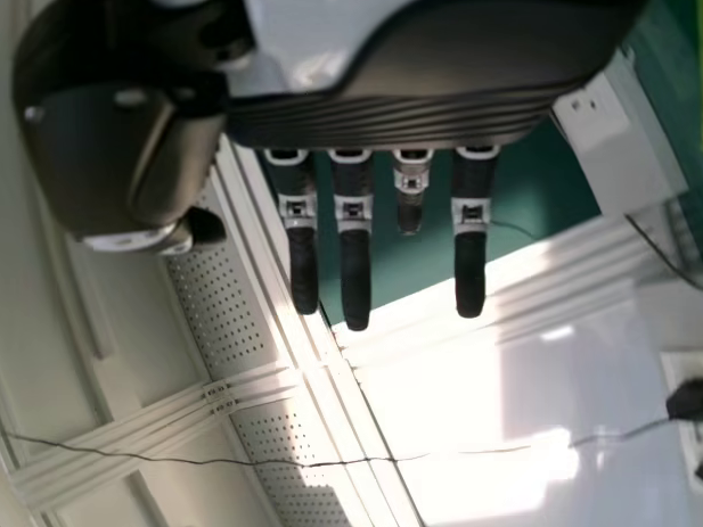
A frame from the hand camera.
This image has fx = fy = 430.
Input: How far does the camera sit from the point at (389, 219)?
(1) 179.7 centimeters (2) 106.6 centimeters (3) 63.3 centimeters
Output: (3) 63.3 centimeters
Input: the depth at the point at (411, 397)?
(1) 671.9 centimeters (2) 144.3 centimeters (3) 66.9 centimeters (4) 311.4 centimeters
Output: (3) 66.9 centimeters
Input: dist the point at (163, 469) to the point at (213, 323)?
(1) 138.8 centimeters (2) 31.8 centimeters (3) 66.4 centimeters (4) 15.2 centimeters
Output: (2) 31.8 centimeters
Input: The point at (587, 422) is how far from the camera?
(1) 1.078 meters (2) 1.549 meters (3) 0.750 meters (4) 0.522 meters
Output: (4) 0.522 meters
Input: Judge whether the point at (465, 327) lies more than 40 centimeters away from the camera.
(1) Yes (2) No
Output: (1) Yes
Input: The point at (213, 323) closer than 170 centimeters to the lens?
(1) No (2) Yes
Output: (2) Yes
